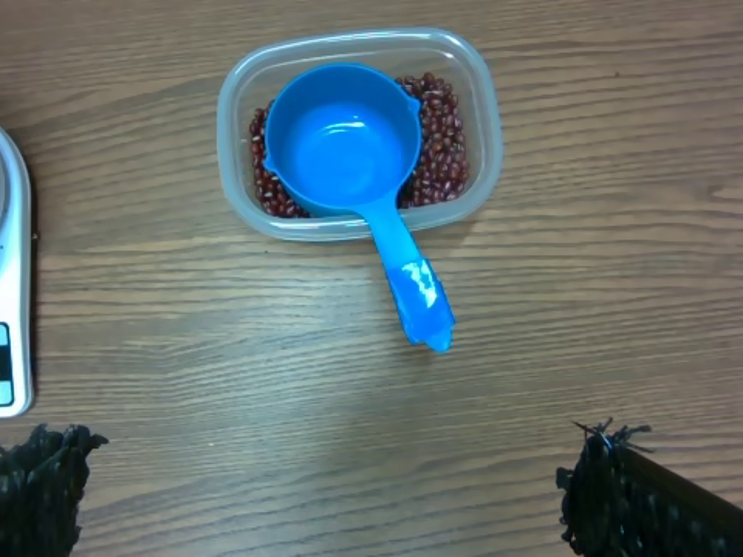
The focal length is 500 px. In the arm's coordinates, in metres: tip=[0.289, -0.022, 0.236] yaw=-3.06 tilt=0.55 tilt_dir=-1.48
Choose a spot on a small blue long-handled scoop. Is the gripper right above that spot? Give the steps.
Small blue long-handled scoop: at (347, 147)
Where the gripper would land: (338, 370)
Gap right in the image ≈ 0.005 m
Gap up in the image ≈ 0.145 m
Image right, in the arm's axes = (cos(yaw), sin(yaw)) = (cos(-3.06), sin(-3.06)) = (-0.997, -0.082)
Image up, in the arm's axes = (-sin(yaw), cos(yaw)) = (0.082, -0.997)
Move = gap right * image right + gap up * image up = 0.005 * (-0.997, -0.082) + 0.145 * (0.082, -0.997) = (0.007, -0.145) m
Target = tip + move = (0.289, -0.022) + (0.007, -0.145) = (0.296, -0.167) m
Length of the move = sqrt(0.007^2 + (-0.145)^2) = 0.145 m
Lined up (within 0.02 m)? 0.145 >= 0.02, so no
